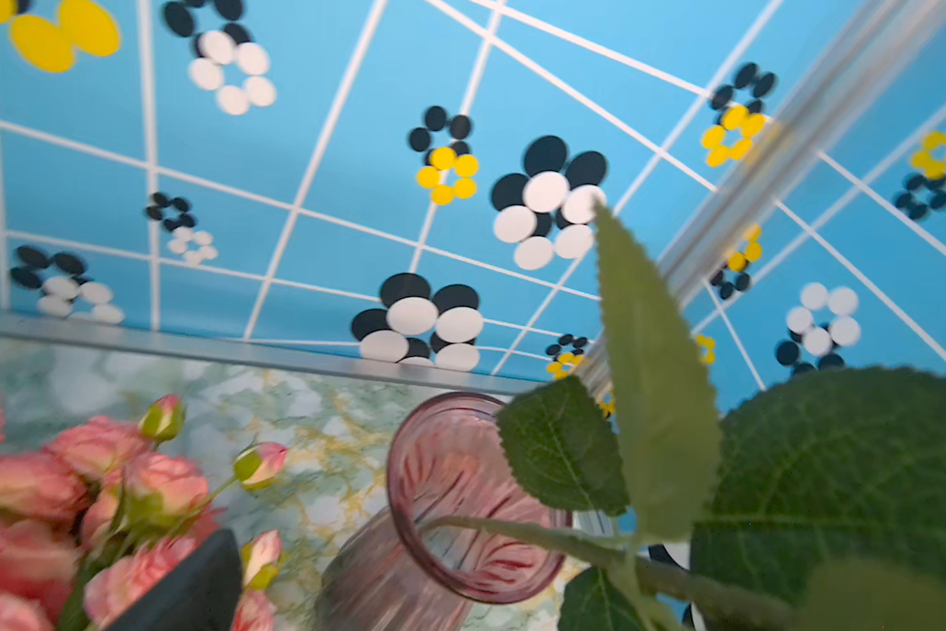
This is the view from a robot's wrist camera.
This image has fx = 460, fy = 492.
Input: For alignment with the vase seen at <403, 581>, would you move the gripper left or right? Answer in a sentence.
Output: Relative to my fingers, the vase seen at <403, 581> is on my left.
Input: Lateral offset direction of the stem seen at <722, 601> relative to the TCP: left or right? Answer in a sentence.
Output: To bring the tool in line with the stem seen at <722, 601>, nudge it right.
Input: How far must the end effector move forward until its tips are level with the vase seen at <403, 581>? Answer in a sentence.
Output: Along the gripper's pointing direction, the vase seen at <403, 581> lies ahead of the fingertips by 10.0 centimetres.
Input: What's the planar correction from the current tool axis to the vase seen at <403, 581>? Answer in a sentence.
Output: The alignment correction needed for the vase seen at <403, 581> in gripper coordinates is 3.0 centimetres left and 16.1 centimetres down.
